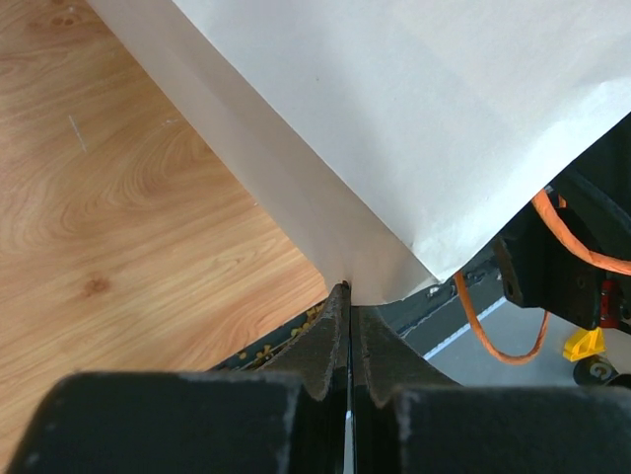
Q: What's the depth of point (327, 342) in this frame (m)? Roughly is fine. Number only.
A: 0.09
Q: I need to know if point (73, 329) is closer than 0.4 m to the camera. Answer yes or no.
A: Yes.
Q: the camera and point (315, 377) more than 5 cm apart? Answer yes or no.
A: Yes.
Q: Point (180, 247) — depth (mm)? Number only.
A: 329
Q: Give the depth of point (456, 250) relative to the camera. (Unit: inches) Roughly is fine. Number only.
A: 4
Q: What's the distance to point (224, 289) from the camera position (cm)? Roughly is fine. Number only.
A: 36
